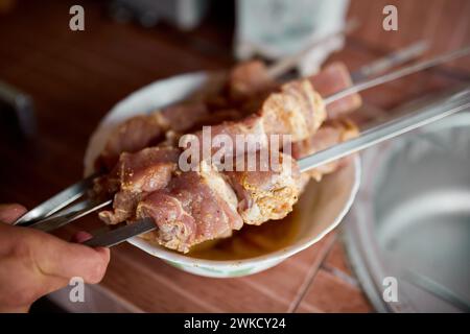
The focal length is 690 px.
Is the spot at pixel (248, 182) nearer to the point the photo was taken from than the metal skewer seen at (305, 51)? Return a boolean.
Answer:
True
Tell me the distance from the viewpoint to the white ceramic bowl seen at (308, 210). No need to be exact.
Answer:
574 mm
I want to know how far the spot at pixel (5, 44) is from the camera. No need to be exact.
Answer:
818 mm
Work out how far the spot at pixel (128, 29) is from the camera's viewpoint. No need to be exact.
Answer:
849 mm
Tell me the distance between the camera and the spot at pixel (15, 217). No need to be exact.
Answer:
491 mm
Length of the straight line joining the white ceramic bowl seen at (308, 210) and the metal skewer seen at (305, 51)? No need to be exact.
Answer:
171 mm
